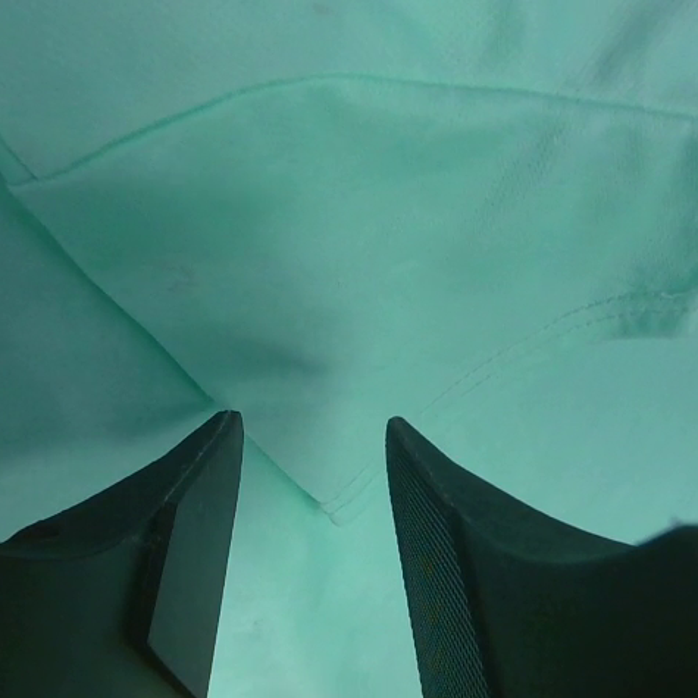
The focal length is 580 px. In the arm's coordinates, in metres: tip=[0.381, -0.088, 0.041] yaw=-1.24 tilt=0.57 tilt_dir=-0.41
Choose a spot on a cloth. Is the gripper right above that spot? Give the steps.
Cloth: at (494, 224)
Spot straight below the gripper: (281, 389)
Error right in the picture ~ 0.064 m
Error up in the picture ~ 0.044 m
Picture right, in the arm's axes = (cos(yaw), sin(yaw)) = (cos(-1.24), sin(-1.24)) = (0.325, -0.946)
Picture up, in the arm's axes = (-sin(yaw), cos(yaw)) = (0.946, 0.325)
Move = error right * picture right + error up * picture up = 0.064 * (0.325, -0.946) + 0.044 * (0.946, 0.325) = (0.062, -0.046) m
Target = tip + move = (0.381, -0.088) + (0.062, -0.046) = (0.443, -0.134) m
Distance to move = sqrt(0.062**2 + (-0.046)**2) = 0.077 m
Lined up (within 0.02 m)? 0.077 >= 0.02, so no
